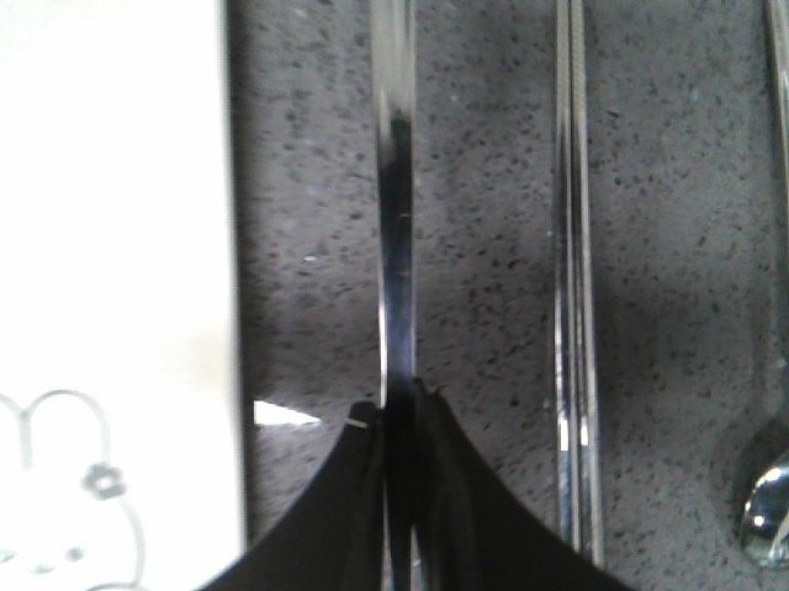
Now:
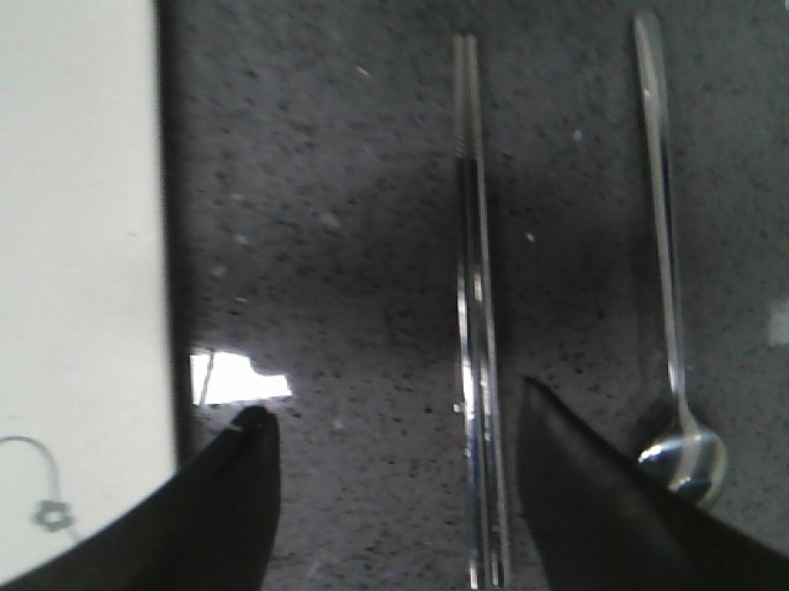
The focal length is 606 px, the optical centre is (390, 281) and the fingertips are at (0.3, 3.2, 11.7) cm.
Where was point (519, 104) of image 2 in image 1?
[629, 54]
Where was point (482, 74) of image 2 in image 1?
[587, 16]
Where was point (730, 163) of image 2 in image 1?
out of view
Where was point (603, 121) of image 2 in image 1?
[726, 81]
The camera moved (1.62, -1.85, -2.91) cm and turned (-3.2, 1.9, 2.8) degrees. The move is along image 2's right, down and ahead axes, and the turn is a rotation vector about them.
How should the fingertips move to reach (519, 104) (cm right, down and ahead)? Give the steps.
In image 1: (629, 54)
Lens distortion: small
Without the rotation = (629, 54) rotated by (3.2, -1.9, -2.8) degrees = (599, 6)
Shift in y = 6 − 104 = -98 px
Pixels from centre = 6 − 281 = -275 px
Depth = (focal length × move down − pixels from centre × move ahead) ÷ shift = (606 × (-1.85) − (-275) × (-2.91)) ÷ (-98) = (-1121.1 − 800.25) ÷ (-98) = -1921.35 ÷ (-98) = 19.6 cm
Right of the camera = (x − centre x) × depth ÷ focal length = (519 − 390) × 19.6 ÷ 606 = 4.2 cm
Down from the camera = (y − centre y) × depth ÷ focal length = (104 − 281) × 19.6 ÷ 606 = -5.7 cm
From the fingertips = (right, down, depth) − fingertips = (4.2, -5.7, 19.6) − (0.3, 3.2, 11.7) = (3.9, -8.9, 7.9) cm
Between the fingers? no
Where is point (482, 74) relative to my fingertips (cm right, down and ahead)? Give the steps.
In image 1: (587, 16)
Lens distortion: small
Without the rotation = (587, 16) rotated by (3.2, -1.9, -2.8) degrees = (556, -32)
Shift in y = -32 − 74 = -106 px
Pixels from centre = -32 − 281 = -313 px
Depth = (focal length × move down − pixels from centre × move ahead) ÷ shift = (606 × (-1.85) − (-313) × (-2.91)) ÷ (-106) = (-1121.1 − 910.83) ÷ (-106) = -2031.93 ÷ (-106) = 19.2 cm
Right of the camera = (x − centre x) × depth ÷ focal length = (482 − 390) × 19.2 ÷ 606 = 2.9 cm
Down from the camera = (y − centre y) × depth ÷ focal length = (74 − 281) × 19.2 ÷ 606 = -6.6 cm
From the fingertips = (right, down, depth) − fingertips = (2.9, -6.6, 19.2) − (0.3, 3.2, 11.7) = (2.6, -9.8, 7.5) cm
Between the fingers? no
